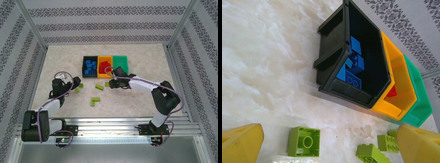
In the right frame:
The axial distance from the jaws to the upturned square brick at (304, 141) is 3.9 centimetres.
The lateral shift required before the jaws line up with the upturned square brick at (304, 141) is 3.0 centimetres to the left.
